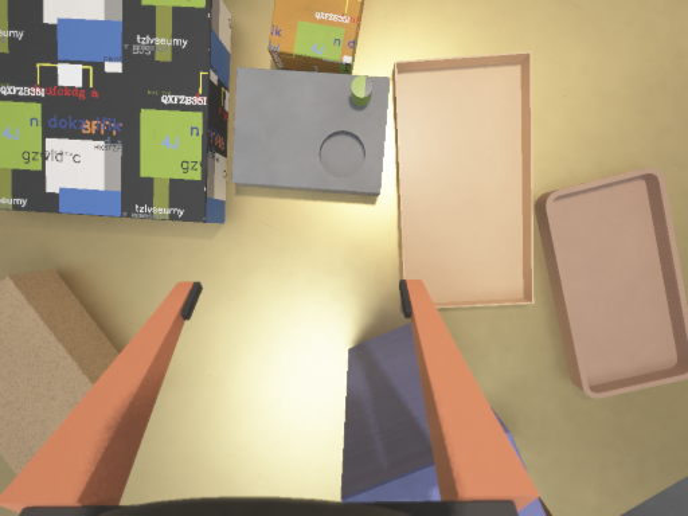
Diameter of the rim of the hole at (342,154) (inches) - 1.5 in
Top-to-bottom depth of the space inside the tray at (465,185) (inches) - 0.6 in
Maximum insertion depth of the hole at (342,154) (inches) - 0.3 in
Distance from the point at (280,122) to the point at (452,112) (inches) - 6.0 in
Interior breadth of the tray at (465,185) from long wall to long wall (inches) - 4.3 in
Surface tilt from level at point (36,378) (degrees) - 0 degrees
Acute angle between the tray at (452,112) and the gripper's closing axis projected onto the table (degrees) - 87 degrees
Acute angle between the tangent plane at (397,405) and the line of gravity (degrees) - 0 degrees
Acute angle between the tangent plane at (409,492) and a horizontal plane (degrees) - 0 degrees
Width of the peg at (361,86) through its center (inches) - 0.6 in
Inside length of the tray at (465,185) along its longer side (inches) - 8.3 in
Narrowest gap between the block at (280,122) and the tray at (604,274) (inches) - 5.6 in
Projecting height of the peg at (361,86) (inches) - 0.7 in
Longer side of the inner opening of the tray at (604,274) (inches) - 7.1 in
